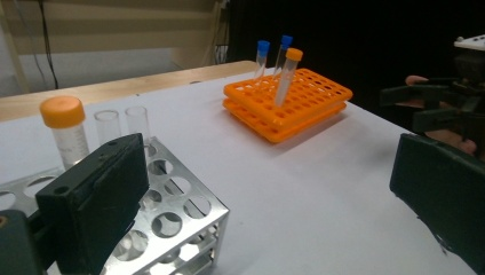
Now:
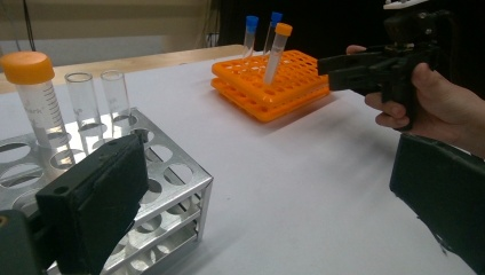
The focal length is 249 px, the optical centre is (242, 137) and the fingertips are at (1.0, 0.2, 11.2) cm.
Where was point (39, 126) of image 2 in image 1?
[69, 162]
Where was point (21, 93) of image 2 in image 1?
[55, 135]
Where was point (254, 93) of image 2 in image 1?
[265, 115]
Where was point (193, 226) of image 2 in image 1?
[209, 253]
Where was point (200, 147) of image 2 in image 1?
[213, 169]
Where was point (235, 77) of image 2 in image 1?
[246, 99]
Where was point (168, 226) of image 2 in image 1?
[187, 256]
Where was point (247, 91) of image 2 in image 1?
[258, 113]
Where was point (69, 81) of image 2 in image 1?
[98, 120]
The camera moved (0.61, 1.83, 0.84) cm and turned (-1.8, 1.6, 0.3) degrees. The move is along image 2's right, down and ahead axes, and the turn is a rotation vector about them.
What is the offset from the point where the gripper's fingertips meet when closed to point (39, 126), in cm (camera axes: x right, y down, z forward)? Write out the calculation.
Match in image 1: (69, 162)
Lens distortion: small
Without the rotation = (69, 162) rotated by (1.8, -1.6, -0.3) degrees = (59, 155)
Parallax in y = 155 - 126 = 29 px
Pixels from centre = 155 - 137 = 18 px
Depth = (focal length × move down - pixels from centre × move ahead) / parallax = (249 × 1.83 - 18 × 0.84) / 29 = (455.67 - 15.12) / 29 = 440.55 / 29 = 15.2 cm
Right of the camera = (x - centre x) × depth / focal length = (39 - 242) × 15.2 / 249 = -12.4 cm
Down from the camera = (y - centre y) × depth / focal length = (126 - 137) × 15.2 / 249 = -0.7 cm
Offset = (right, down, depth) - fingertips = (-12.4, -0.7, 15.2) - (1.0, 0.2, 11.2) = (-13.4, -0.9, 4.0) cm
Between the fingers? no
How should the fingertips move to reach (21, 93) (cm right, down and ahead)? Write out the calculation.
Match in image 1: (55, 135)
Lens distortion: small
Without the rotation = (55, 135) rotated by (1.8, -1.6, -0.3) degrees = (44, 128)
Parallax in y = 128 - 93 = 35 px
Pixels from centre = 128 - 137 = -9 px
Depth = (focal length × move down - pixels from centre × move ahead) / parallax = (249 × 1.83 - (-9) × 0.84) / 35 = (455.67 - (-7.56)) / 35 = 463.23 / 35 = 13.2 cm
Right of the camera = (x - centre x) × depth / focal length = (21 - 242) × 13.2 / 249 = -11.7 cm
Down from the camera = (y - centre y) × depth / focal length = (93 - 137) × 13.2 / 249 = -2.3 cm
Offset = (right, down, depth) - fingertips = (-11.7, -2.3, 13.2) - (1.0, 0.2, 11.2) = (-12.7, -2.5, 2.0) cm
Between the fingers? no
